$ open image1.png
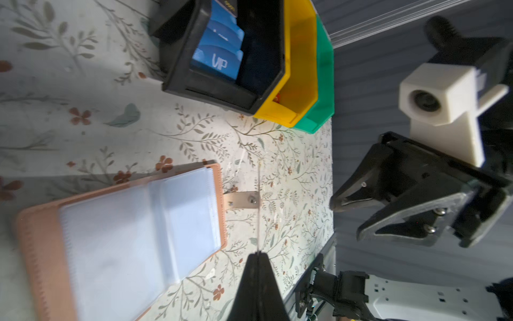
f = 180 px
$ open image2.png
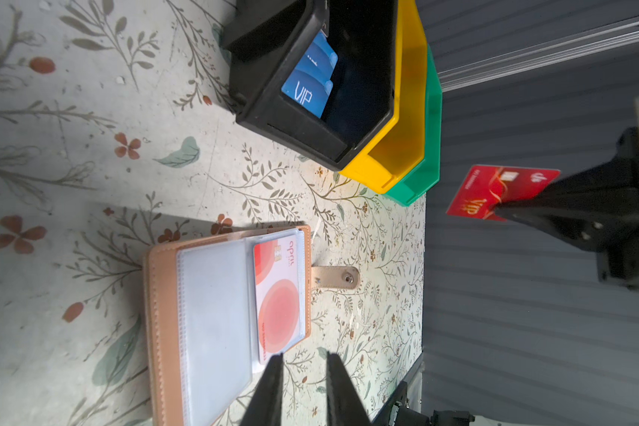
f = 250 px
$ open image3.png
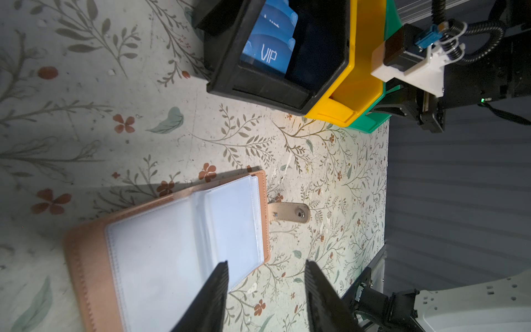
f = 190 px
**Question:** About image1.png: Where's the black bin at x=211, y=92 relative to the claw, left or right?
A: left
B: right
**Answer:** A: left

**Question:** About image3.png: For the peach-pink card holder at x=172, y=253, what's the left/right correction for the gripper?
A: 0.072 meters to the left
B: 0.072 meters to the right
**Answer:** A: 0.072 meters to the left

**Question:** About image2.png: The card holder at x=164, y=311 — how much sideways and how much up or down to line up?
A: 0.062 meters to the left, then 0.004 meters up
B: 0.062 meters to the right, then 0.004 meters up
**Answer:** A: 0.062 meters to the left, then 0.004 meters up

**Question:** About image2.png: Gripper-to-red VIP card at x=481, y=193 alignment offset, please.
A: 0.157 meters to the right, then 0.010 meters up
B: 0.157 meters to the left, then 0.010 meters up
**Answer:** A: 0.157 meters to the right, then 0.010 meters up

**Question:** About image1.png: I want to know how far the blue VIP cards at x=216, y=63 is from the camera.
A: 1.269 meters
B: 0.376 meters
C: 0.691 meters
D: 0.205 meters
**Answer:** D: 0.205 meters

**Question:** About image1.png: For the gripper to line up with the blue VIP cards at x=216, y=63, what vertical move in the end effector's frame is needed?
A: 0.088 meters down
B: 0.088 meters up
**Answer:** B: 0.088 meters up

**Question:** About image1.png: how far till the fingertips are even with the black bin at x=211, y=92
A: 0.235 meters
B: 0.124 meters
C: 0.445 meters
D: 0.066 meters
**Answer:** B: 0.124 meters

